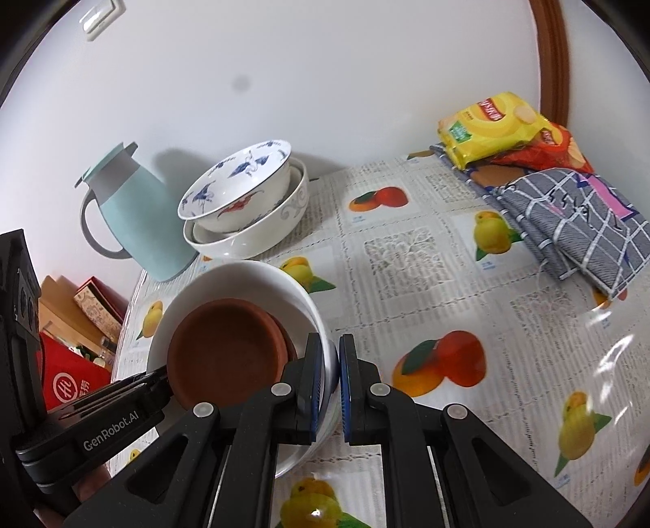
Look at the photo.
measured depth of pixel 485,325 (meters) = 0.196
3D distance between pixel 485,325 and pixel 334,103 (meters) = 0.385
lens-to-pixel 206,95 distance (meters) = 0.288
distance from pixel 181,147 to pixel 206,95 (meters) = 0.104
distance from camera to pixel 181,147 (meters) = 0.342
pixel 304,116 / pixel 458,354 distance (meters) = 0.400
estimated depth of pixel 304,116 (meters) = 0.352
